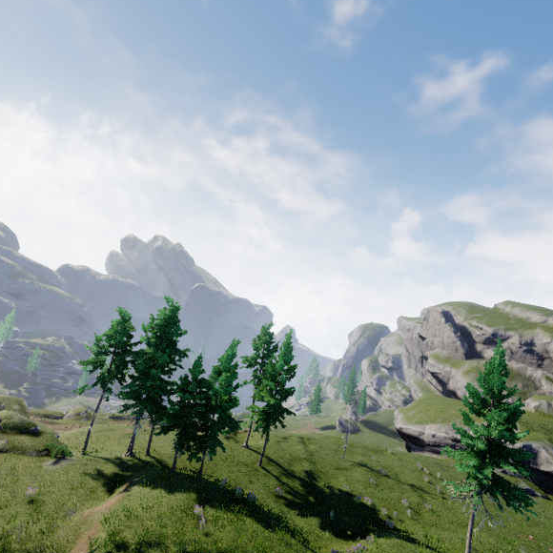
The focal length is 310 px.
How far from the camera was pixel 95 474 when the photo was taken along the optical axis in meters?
22.7

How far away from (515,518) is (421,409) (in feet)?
83.4

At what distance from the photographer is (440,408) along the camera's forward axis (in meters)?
52.8

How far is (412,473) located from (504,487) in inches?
713

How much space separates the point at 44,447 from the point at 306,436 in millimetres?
29454

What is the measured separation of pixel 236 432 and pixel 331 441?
42.3ft

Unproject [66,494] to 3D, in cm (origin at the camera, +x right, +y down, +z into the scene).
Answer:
(-1350, 1413, 2002)

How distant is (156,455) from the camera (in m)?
27.8

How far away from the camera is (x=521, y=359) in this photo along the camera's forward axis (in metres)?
61.4

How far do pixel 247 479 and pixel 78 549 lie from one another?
14770mm

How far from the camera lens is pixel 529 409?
49.5 meters

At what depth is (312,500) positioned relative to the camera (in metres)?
26.9

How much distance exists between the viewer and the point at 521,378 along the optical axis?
59317 mm

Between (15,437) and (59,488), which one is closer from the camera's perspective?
(59,488)

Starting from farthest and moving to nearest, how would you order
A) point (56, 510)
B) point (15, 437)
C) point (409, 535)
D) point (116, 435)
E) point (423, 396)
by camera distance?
point (423, 396)
point (116, 435)
point (15, 437)
point (409, 535)
point (56, 510)

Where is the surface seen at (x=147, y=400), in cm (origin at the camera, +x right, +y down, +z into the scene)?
(-1095, 1073, 2628)

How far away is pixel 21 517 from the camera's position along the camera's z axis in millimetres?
17527

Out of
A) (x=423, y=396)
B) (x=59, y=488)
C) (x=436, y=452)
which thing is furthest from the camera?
(x=423, y=396)

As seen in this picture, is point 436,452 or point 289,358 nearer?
point 289,358

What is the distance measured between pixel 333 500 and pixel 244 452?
994 centimetres

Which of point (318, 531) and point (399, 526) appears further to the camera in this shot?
point (399, 526)

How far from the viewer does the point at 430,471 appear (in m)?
37.0

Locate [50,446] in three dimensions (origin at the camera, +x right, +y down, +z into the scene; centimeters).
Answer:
(-1753, 1333, 2417)
